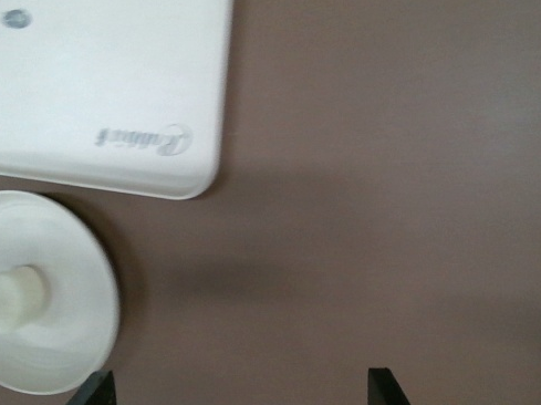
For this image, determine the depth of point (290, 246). 35.8 cm
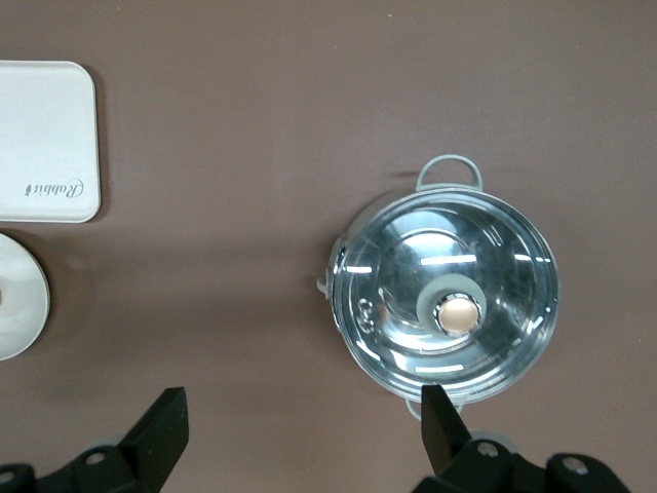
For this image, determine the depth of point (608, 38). 50.9 cm
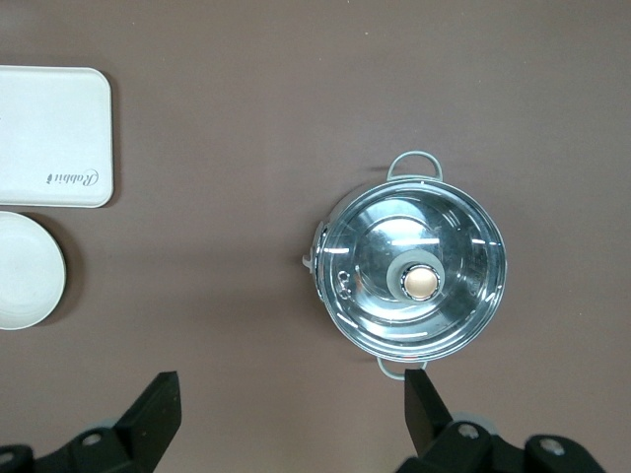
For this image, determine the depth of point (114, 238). 63.5 cm
